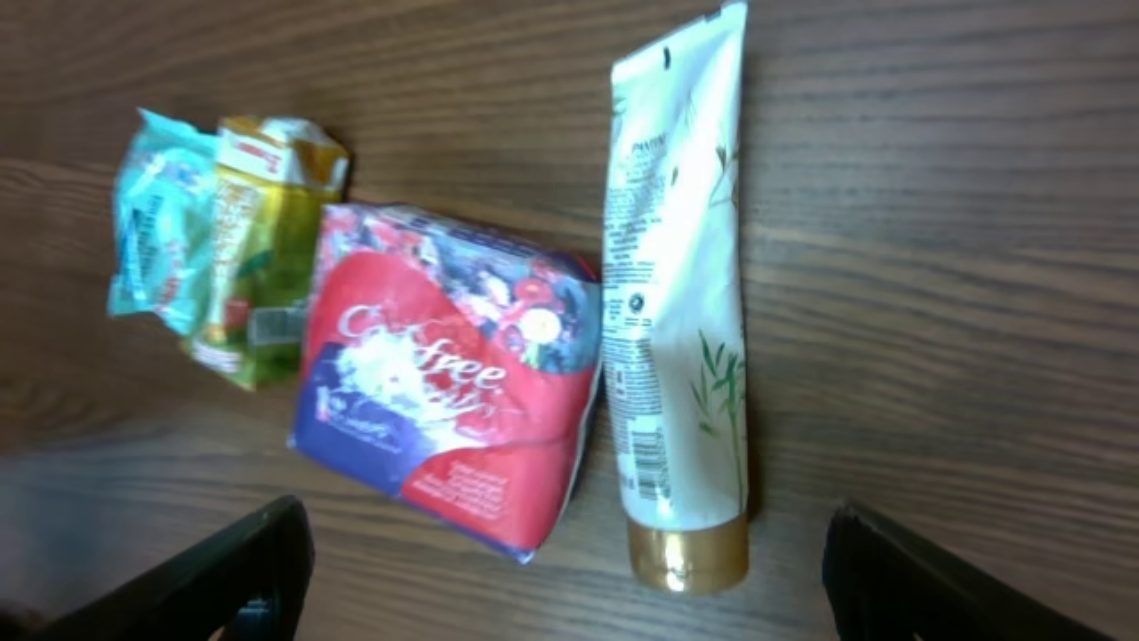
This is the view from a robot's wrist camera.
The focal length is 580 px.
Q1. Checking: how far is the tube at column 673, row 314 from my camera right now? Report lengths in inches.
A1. Around 8.3 in.

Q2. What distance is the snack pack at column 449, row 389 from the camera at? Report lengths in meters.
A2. The depth is 0.222 m.

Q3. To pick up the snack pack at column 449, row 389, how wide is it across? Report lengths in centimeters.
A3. I'd estimate 12.8 cm.

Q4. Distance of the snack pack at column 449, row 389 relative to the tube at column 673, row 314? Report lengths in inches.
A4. ~3.5 in

